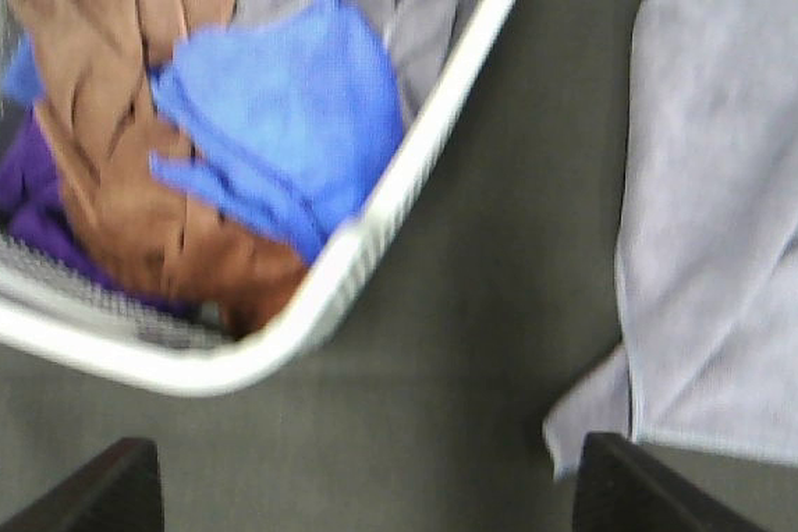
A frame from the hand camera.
Measured along the approach axis, the fingertips are short of the white basket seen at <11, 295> by 0.150 m.
Taken left-right from the claw, the towel seen at <710, 372> is located 0.208 m to the right.
The side of the gripper that the white basket is on is the left.
